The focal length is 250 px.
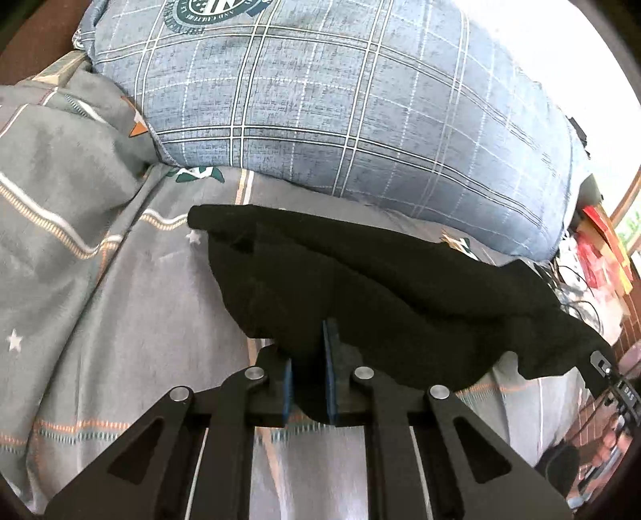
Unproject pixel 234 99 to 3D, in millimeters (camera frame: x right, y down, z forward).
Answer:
(-96, -207, 256)

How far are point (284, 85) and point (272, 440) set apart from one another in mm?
366

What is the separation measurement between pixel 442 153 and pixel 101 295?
47.1cm

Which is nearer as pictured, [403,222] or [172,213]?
[172,213]

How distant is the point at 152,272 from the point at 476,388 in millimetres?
335

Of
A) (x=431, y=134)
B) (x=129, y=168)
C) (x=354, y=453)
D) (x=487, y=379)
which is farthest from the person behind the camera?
(x=431, y=134)

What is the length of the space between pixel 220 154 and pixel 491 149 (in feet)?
1.513

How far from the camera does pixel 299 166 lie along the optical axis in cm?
32.6

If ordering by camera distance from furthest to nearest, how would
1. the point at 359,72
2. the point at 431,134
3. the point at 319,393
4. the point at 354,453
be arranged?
the point at 431,134
the point at 359,72
the point at 354,453
the point at 319,393

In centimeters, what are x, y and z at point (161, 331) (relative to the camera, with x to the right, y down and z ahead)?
(-11.1, 5.3, 15.6)

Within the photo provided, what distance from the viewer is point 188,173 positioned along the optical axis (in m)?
0.286

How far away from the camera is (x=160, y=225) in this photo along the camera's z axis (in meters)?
0.219

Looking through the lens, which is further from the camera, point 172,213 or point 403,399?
point 172,213

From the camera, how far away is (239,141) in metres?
0.290

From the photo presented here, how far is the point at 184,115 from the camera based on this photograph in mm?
255

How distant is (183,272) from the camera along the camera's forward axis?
0.194 metres

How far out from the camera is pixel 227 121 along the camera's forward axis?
0.887ft

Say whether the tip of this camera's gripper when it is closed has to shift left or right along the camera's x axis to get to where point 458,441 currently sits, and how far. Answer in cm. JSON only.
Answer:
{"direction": "right", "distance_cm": 4.0}

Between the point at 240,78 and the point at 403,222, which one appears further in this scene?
the point at 403,222

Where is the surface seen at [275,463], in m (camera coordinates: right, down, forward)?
(-0.022, 0.134, 0.121)

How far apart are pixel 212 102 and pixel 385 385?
1.116 feet

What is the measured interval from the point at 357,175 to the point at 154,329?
323 millimetres

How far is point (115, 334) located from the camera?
0.139 m

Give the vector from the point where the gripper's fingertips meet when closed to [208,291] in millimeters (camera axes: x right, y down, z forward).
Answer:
(-83, -10, 60)

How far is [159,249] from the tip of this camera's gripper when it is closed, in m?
0.163

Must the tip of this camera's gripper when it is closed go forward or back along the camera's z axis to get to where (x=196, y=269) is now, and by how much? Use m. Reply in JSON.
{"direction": "forward", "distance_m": 0.069}

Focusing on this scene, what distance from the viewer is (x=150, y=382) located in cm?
13.0
